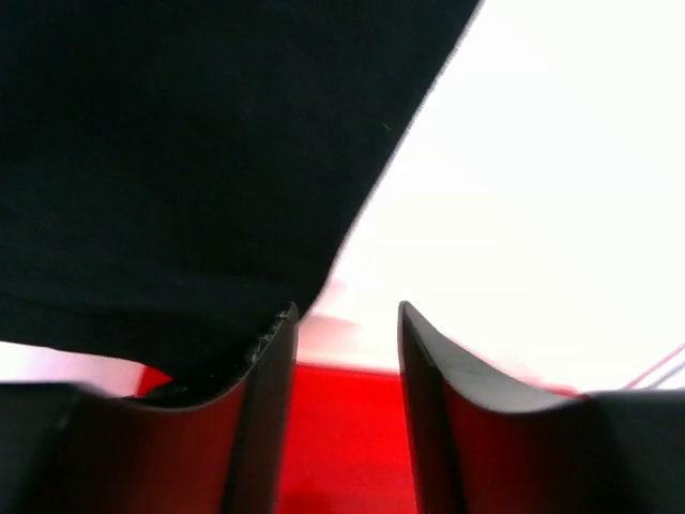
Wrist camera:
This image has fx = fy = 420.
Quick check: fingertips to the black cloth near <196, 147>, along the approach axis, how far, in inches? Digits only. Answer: 1.0
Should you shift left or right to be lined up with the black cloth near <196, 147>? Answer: left
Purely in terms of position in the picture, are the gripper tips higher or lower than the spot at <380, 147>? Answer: lower
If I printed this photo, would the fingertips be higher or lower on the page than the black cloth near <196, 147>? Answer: lower
